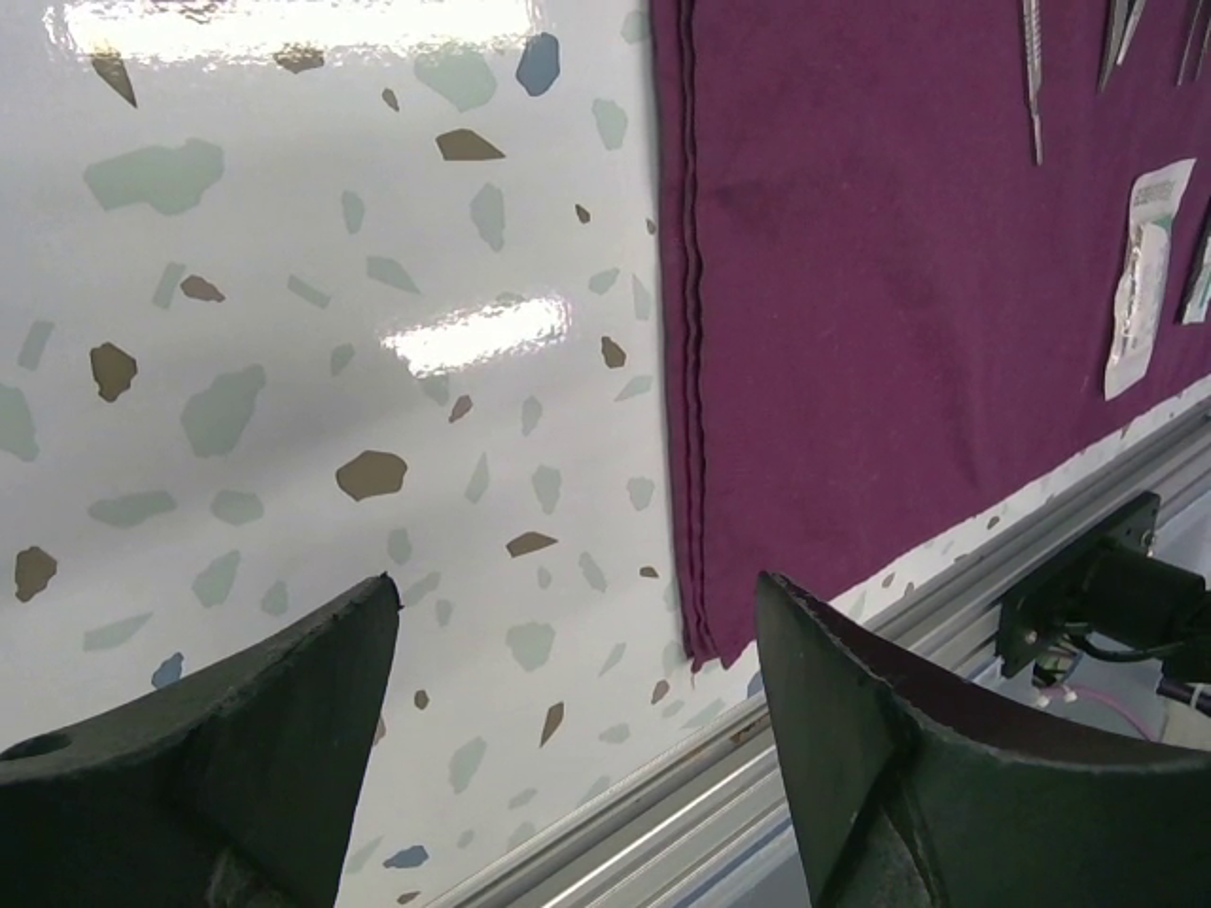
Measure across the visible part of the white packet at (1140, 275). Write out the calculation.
Real span: about 13.1 cm
Edge pixels: (1115, 395), (1164, 168)
Apparent span = sqrt((1164 - 1115)^2 + (395 - 168)^2) = 232 px
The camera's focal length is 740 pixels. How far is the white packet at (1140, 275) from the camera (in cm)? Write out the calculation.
Depth = focal length * real span / apparent span = 740 * 13.1 / 232 = 41.8 cm
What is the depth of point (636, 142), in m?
0.215
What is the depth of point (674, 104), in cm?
21.3
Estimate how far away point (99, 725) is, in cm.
7.8
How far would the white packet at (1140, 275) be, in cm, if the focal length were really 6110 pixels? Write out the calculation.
Depth = focal length * real span / apparent span = 6110 * 13.1 / 232 = 345.0 cm
